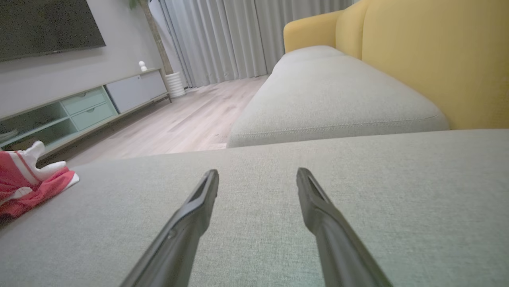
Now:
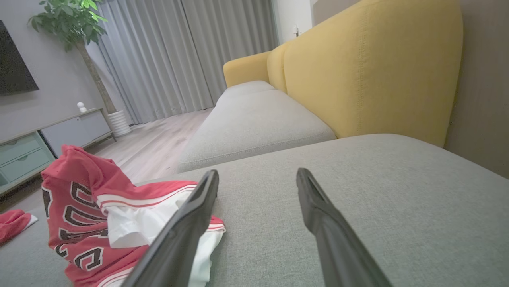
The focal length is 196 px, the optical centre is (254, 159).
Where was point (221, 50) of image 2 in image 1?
[283, 10]
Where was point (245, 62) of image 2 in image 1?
[309, 23]
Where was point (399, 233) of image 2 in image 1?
out of view
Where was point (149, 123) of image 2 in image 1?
[202, 87]
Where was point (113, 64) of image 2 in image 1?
[173, 24]
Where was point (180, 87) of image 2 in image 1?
[235, 51]
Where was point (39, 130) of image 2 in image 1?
[104, 85]
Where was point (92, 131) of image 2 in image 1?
[151, 90]
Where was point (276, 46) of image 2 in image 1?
[349, 4]
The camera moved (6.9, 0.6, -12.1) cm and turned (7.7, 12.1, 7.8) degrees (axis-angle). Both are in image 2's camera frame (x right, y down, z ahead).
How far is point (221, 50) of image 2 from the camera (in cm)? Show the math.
Match in image 1: (283, 10)
Lens distortion: small
Corrected for the turn = (283, 10) rotated by (-7.7, -12.1, -7.8) degrees = (224, 48)
Shift in x = 224 - 221 = 3 px, too small to triangulate
Estimated depth ≈ 335.6 cm
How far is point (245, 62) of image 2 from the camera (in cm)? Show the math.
Match in image 1: (309, 23)
Lens distortion: small
Corrected for the turn = (309, 23) rotated by (-7.7, -12.1, -7.8) degrees = (249, 59)
Shift in x = 249 - 245 = 4 px, too small to triangulate
Estimated depth ≈ 265.7 cm
